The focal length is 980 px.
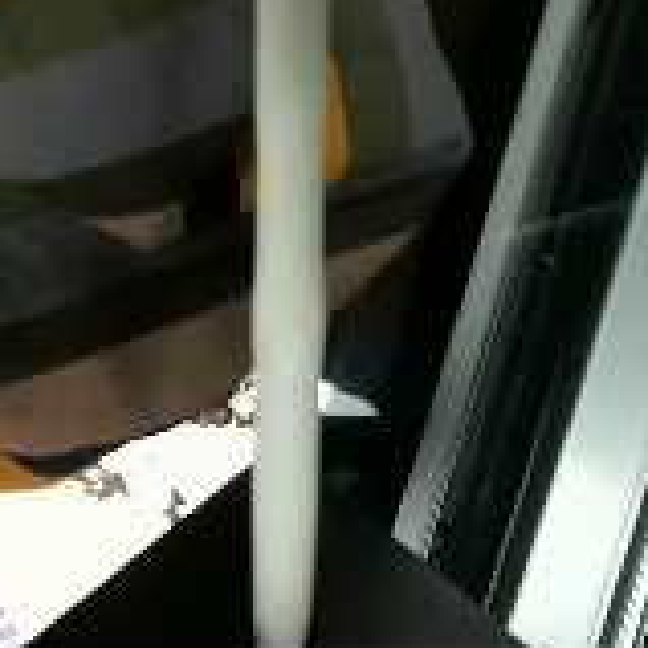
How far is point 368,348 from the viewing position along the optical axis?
29.4 centimetres

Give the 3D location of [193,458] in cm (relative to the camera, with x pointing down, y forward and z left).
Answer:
(3.3, 24.2, 3.2)

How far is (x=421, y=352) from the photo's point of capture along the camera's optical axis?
29.7 cm

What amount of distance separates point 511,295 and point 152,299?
118mm

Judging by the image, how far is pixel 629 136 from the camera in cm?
30.3

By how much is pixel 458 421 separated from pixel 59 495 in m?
0.123

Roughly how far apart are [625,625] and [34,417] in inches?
7.51

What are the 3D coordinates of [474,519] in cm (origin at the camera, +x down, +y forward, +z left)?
(6.0, 30.2, -4.6)

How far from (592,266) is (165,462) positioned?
0.146 metres

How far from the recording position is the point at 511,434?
0.303m

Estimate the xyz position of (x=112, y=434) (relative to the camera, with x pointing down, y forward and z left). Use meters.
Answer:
(0.027, 0.237, 0.052)

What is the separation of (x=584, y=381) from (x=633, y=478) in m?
0.034

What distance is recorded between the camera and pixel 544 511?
0.304 meters

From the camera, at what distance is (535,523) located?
30.4 centimetres

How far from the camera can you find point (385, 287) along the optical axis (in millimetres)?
295

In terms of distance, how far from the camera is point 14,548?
23.7cm

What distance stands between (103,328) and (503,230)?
0.425 ft

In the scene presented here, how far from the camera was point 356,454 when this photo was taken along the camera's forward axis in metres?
0.295
